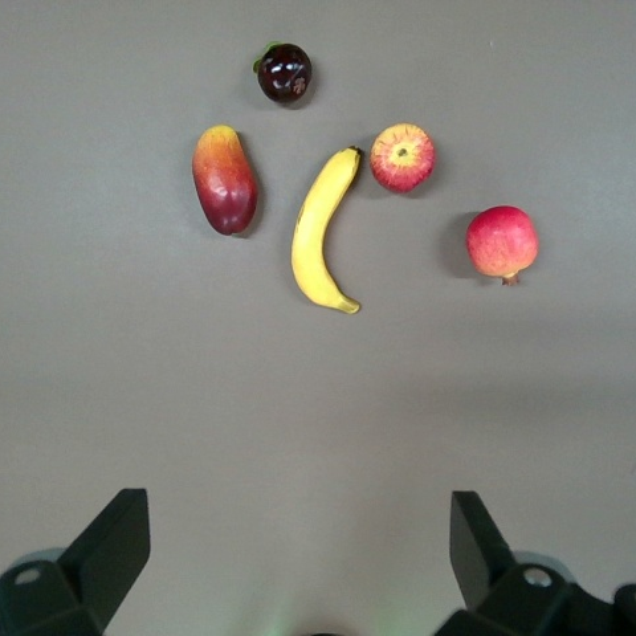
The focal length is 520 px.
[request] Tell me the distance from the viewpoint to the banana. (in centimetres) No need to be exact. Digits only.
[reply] 60
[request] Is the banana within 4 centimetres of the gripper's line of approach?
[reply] no
